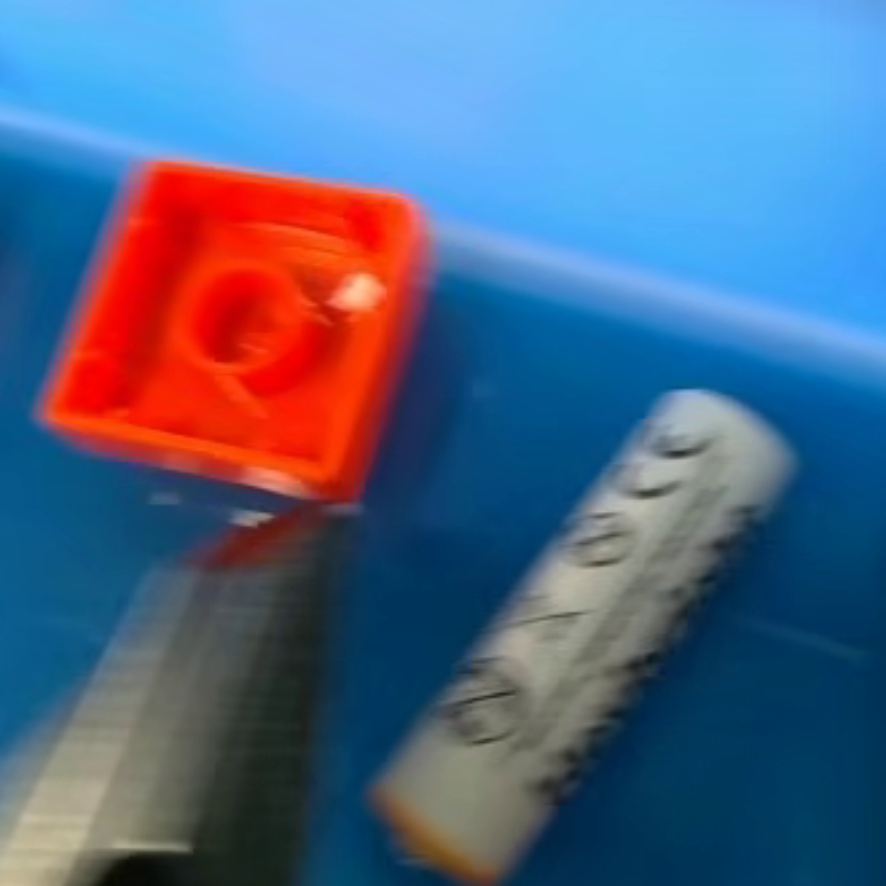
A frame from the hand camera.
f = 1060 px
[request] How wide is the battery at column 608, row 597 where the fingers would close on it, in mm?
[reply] roughly 14 millimeters
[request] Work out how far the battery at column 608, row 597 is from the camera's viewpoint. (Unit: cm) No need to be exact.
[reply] roughly 9 centimeters
